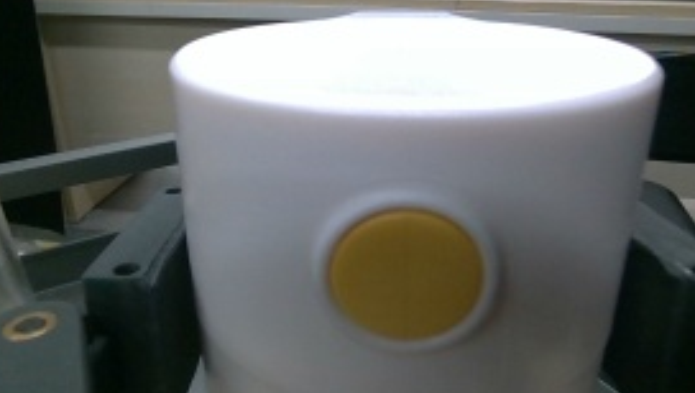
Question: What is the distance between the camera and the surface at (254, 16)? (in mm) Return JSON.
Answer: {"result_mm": 1464}

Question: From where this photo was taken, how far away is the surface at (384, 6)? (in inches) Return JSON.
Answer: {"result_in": 55.7}

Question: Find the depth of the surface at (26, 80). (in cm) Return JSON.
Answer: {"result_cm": 132.4}

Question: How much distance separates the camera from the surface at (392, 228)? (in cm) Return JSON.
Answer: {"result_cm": 5.6}

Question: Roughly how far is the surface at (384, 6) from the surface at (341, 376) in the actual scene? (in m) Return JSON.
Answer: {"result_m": 1.446}

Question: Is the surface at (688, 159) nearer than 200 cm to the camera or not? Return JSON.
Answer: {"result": true}

